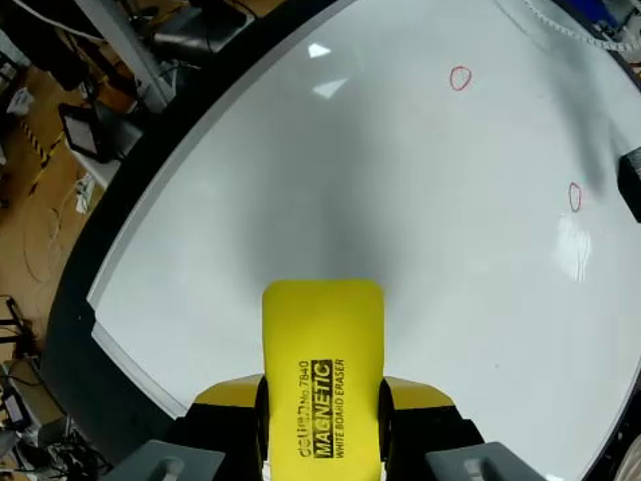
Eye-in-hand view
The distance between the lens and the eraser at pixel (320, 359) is 9.2 cm.
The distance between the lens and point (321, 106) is 20.7 cm.
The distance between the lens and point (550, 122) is 20.7 cm.
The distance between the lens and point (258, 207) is 19.4 cm.
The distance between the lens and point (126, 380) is 17.3 cm.
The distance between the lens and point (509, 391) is 16.7 cm.
